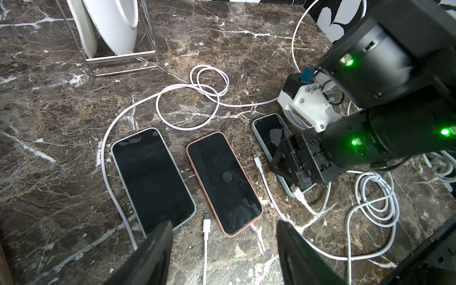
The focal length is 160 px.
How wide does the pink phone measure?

75 mm

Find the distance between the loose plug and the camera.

237 mm

